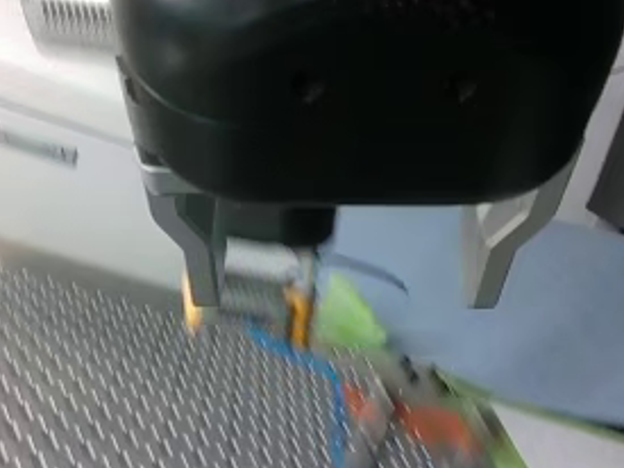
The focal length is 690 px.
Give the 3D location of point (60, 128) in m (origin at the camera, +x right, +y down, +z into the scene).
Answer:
(-0.376, -0.158, 1.028)

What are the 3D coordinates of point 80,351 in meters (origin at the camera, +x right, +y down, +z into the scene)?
(-0.157, 0.079, 0.462)

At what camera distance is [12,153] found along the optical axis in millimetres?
1022

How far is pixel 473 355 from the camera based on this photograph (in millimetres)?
734

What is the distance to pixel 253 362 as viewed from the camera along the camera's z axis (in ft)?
1.761

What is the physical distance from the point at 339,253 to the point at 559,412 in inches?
12.96

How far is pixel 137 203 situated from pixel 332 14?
1005 mm

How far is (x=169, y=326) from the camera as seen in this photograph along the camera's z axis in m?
0.548

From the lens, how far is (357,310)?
701 mm

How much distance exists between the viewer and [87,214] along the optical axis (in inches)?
40.79

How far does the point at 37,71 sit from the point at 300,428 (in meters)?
0.778

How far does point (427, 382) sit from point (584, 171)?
0.860m

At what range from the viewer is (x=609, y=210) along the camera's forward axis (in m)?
1.286

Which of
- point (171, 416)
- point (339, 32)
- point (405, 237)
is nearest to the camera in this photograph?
point (339, 32)

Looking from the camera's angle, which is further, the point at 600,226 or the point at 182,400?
the point at 600,226

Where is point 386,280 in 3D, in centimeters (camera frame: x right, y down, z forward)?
(9.3, 5.8, 85.3)

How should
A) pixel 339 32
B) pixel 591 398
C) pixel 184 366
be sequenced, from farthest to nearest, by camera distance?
pixel 591 398 > pixel 184 366 > pixel 339 32

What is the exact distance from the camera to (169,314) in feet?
1.860

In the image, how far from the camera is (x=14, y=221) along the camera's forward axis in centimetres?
103.1

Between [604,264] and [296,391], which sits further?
[604,264]

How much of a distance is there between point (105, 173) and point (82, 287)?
510 millimetres

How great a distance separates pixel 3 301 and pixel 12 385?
11.2cm

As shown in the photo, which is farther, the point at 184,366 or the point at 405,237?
the point at 405,237
